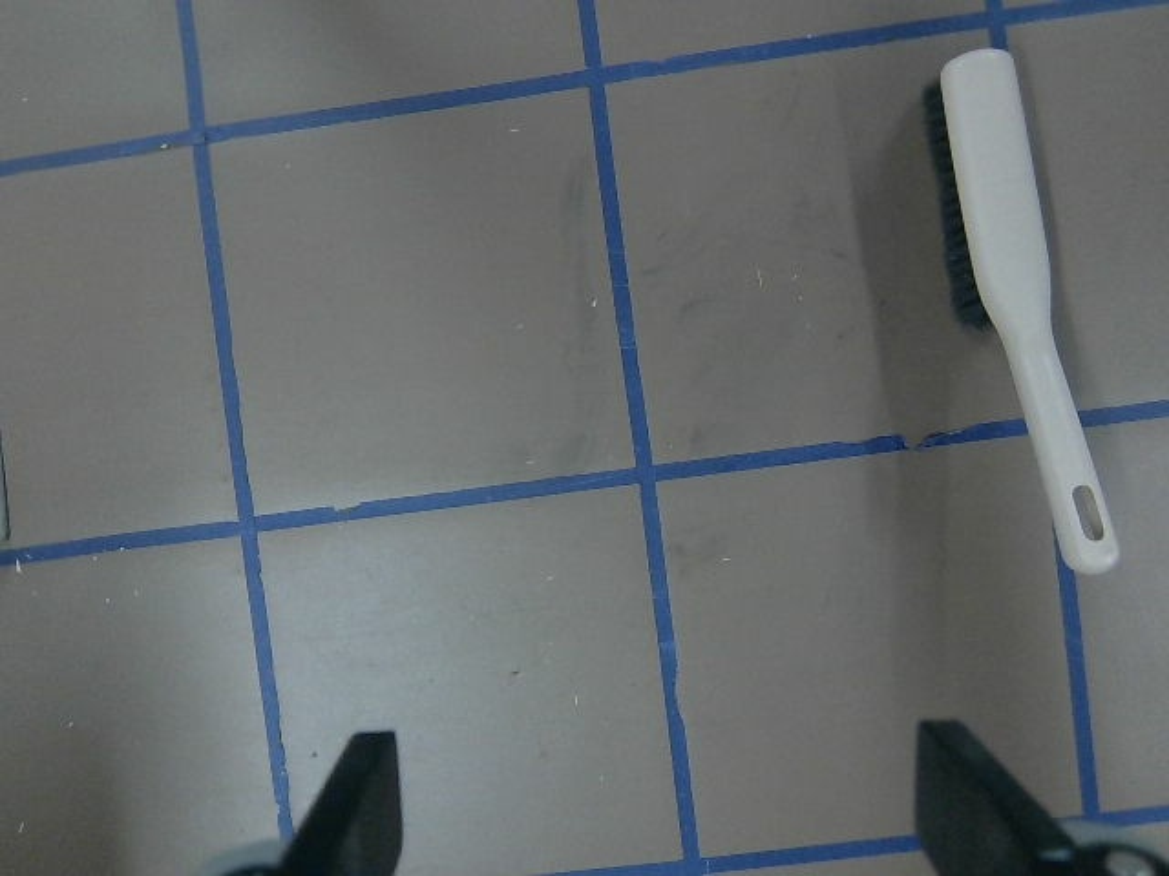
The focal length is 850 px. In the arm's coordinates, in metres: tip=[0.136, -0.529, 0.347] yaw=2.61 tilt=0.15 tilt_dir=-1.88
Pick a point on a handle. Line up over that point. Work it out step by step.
Handle: at (1082, 515)
Spot straight below the gripper: (634, 564)
Offset right in the image ≈ 0.218 m
Offset up in the image ≈ 0.030 m
Image right, in the arm's axes = (cos(yaw), sin(yaw)) = (cos(2.61), sin(2.61)) = (-0.862, 0.507)
Image up, in the arm's axes = (-sin(yaw), cos(yaw)) = (-0.507, -0.862)
Move = offset right × image right + offset up × image up = 0.218 × (-0.862, 0.507) + 0.030 × (-0.507, -0.862) = (-0.203, 0.085) m
Target = tip + move = (0.136, -0.529) + (-0.203, 0.085) = (-0.067, -0.444) m
Distance to move = √((-0.203)² + 0.085²) = 0.220 m
Already lined up (within 0.02 m)? 0.220 ≥ 0.02, so no
